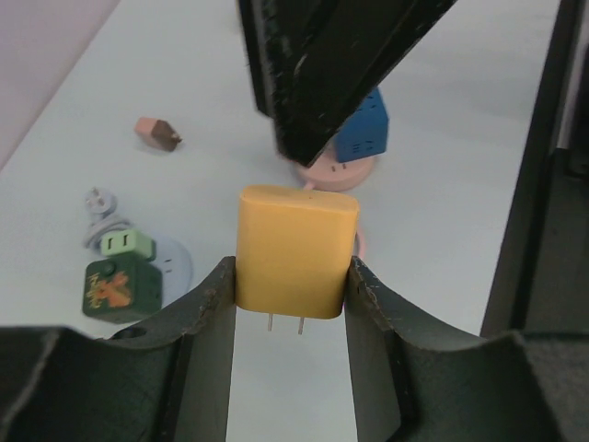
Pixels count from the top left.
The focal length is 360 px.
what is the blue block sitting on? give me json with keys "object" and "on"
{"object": "blue block", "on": "pink round base"}

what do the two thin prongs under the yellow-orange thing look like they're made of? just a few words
shiny metal, by the look of it

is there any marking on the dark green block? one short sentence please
yes, it has an orange patch on its face.

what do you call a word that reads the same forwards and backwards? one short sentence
it's called a palindrome.

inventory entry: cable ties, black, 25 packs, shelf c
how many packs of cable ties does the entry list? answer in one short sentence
the entry lists 25 packs of cable ties.

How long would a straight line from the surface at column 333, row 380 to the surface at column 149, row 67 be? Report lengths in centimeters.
about 54.1 centimetres

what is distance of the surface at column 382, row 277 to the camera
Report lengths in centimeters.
about 39.6 centimetres

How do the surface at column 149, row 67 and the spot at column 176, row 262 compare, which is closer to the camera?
the spot at column 176, row 262

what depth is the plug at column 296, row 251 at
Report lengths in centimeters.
about 12.4 centimetres

